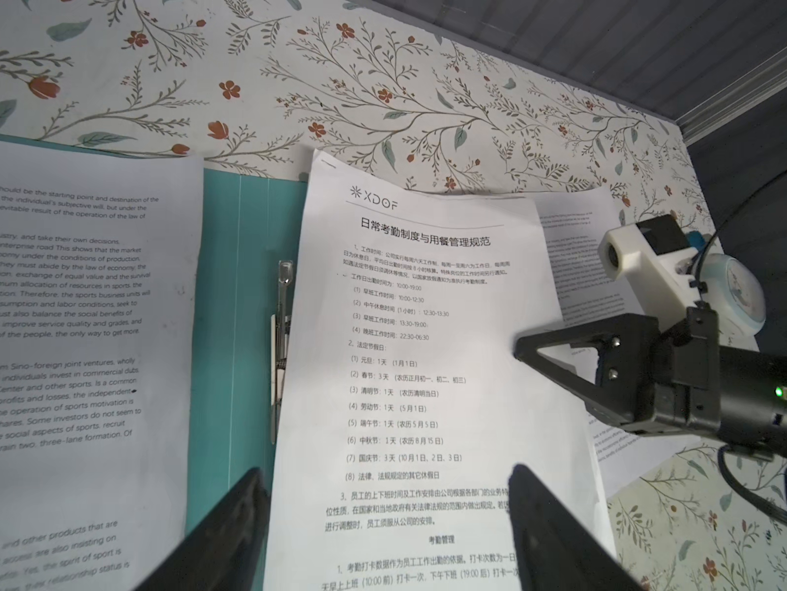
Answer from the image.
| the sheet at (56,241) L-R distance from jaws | left: 20.0 centimetres |
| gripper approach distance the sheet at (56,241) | 13.7 centimetres |
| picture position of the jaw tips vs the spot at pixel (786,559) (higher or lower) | higher |
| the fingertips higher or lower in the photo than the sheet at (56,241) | lower |
